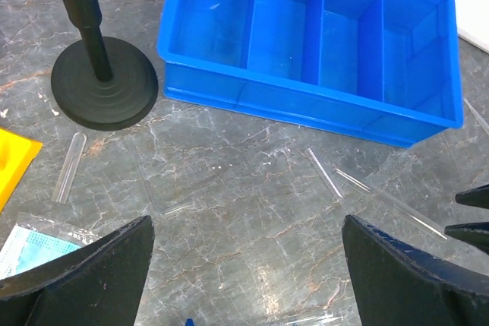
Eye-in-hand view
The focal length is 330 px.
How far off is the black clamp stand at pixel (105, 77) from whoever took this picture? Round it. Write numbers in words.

thirty-four centimetres

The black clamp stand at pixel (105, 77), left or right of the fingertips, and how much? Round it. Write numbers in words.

fifteen centimetres to the left

